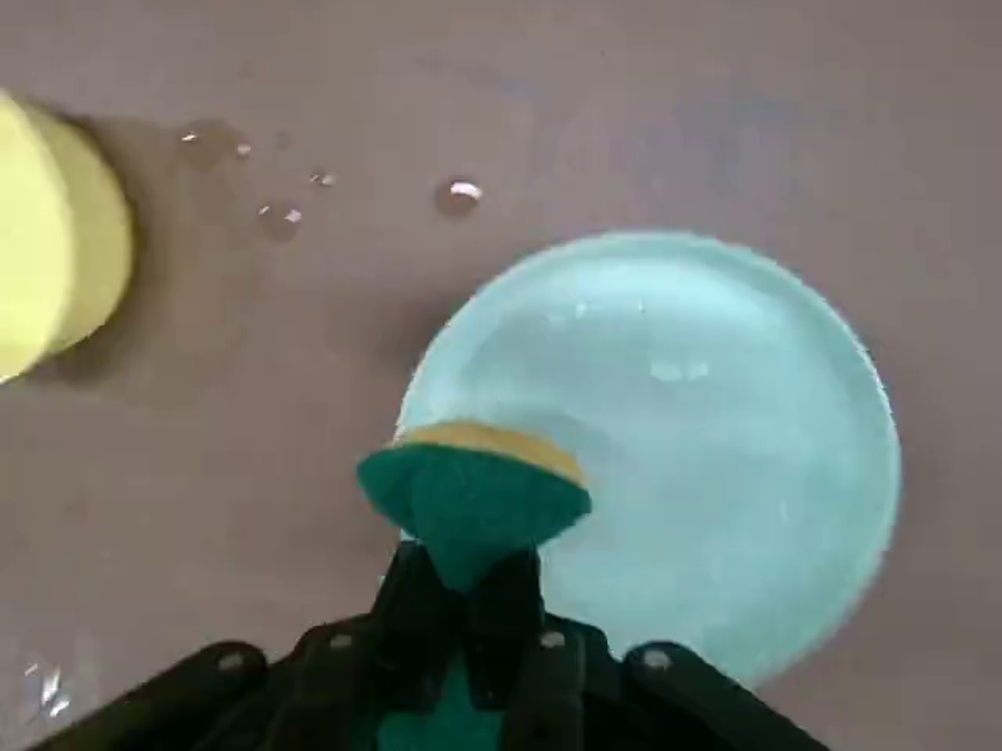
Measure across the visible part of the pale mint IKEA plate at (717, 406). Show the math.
Actual span: about 17.8 cm
Opposite edges: (527, 260), (832, 629)
Span in the image = sqrt((832 - 527)^2 + (629 - 260)^2) = 479 px
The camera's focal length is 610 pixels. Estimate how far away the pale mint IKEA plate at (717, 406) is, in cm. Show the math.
Depth = focal length * actual span / span in the image = 610 * 17.8 / 479 = 22.7 cm
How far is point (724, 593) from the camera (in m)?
0.240
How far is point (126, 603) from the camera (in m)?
0.285
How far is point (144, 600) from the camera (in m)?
0.283
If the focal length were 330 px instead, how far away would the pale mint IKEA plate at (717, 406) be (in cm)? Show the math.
Depth = focal length * actual span / span in the image = 330 * 17.8 / 479 = 12.3 cm
